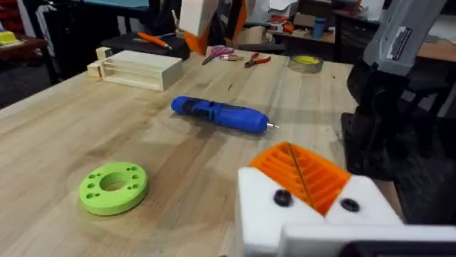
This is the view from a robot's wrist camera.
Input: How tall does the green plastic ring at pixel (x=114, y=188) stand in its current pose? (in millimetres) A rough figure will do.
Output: 21 millimetres
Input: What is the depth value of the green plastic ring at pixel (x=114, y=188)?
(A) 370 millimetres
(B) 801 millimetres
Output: A
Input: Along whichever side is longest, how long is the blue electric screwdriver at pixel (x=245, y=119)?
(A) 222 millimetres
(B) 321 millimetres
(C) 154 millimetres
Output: A
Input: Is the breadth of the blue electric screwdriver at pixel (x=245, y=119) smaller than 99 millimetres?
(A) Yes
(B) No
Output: A
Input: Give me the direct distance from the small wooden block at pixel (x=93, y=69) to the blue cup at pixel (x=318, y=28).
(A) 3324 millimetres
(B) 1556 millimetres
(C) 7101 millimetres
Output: B
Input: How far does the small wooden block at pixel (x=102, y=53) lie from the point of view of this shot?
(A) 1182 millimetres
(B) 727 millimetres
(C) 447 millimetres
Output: B
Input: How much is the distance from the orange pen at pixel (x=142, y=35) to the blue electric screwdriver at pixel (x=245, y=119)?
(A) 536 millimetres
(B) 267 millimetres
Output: A
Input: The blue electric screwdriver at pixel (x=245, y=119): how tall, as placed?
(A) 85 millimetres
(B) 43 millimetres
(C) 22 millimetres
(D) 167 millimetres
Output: B
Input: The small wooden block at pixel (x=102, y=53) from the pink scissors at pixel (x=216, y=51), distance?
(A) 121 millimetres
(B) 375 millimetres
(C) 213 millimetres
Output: B
